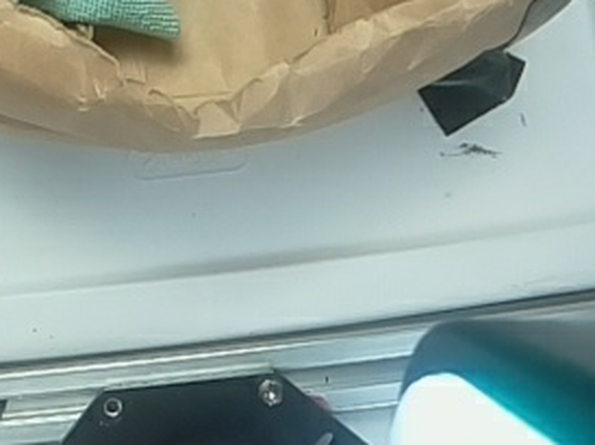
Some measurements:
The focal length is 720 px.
Going straight from the white tray at x=168, y=222 to point x=235, y=185 covers 3 centimetres.
From the viewpoint of this photo, the white tray at x=168, y=222 is 29 centimetres away.
Point x=235, y=185 lies at roughly 29 centimetres from the camera.
The estimated depth of point x=546, y=59 from the camera is 32 centimetres.
